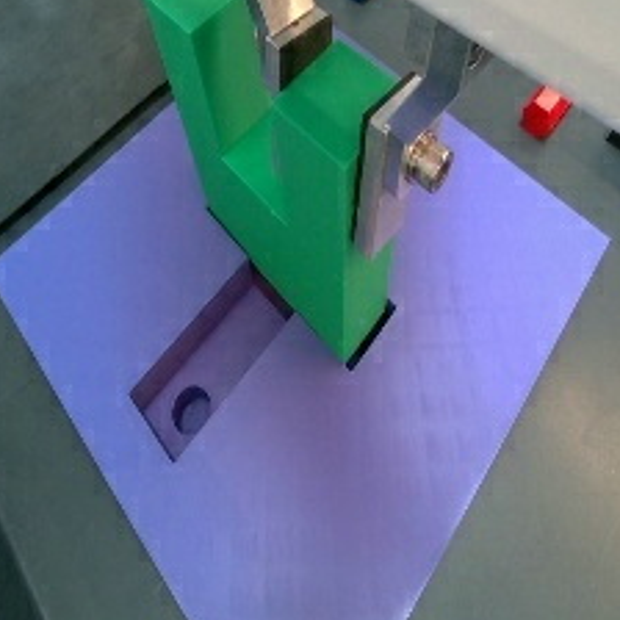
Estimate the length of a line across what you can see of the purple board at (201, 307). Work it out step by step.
True size ~ 24.0 cm
Endpoints: (43, 222), (492, 464)
Apparent size = sqrt((492 - 43)**2 + (464 - 222)**2) = 510 px
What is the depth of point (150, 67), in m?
0.337
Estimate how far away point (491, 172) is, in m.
0.239
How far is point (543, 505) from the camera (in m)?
0.222
